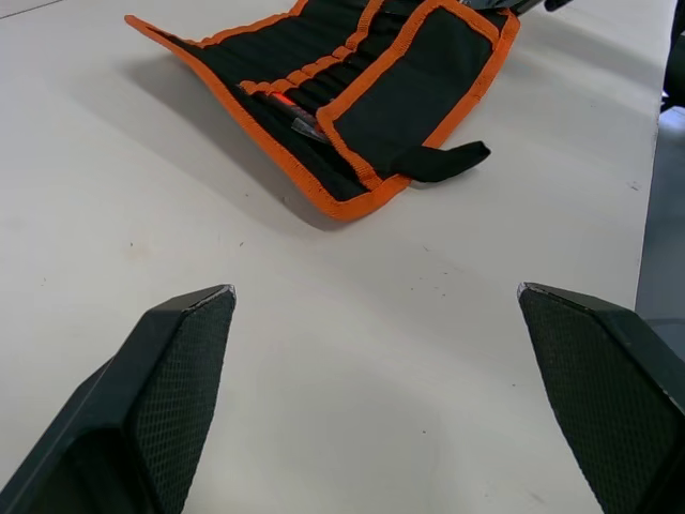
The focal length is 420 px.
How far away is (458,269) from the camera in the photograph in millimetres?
199

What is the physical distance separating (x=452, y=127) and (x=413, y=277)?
0.369ft

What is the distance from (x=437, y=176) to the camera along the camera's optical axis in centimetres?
22.8

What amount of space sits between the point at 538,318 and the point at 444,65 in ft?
0.76

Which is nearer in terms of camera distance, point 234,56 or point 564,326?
point 564,326

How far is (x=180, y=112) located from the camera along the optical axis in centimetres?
24.1

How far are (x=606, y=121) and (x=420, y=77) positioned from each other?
0.15 m

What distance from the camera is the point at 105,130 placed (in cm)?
22.4

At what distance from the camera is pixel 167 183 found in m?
0.21

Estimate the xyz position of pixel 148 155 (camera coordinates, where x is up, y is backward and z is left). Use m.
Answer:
(0.051, -0.217, 0.101)

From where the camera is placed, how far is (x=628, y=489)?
64 millimetres

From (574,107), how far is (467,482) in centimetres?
29.2

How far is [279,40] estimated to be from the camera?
0.935ft

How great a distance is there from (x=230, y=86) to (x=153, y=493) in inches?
8.10

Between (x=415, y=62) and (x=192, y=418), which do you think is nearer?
(x=192, y=418)

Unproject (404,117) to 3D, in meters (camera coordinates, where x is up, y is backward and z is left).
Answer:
(0.081, -0.249, -0.036)

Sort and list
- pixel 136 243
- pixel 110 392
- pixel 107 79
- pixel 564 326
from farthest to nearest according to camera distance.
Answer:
pixel 107 79 > pixel 136 243 > pixel 564 326 > pixel 110 392

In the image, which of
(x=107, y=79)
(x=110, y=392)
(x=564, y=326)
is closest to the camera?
(x=110, y=392)

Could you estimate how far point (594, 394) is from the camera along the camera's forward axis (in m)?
0.07

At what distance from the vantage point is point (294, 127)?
0.23 meters

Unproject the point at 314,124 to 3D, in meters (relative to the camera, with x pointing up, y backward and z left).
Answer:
(0.071, -0.228, 0.016)

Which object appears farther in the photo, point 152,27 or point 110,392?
point 152,27

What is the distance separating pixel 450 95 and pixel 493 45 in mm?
61
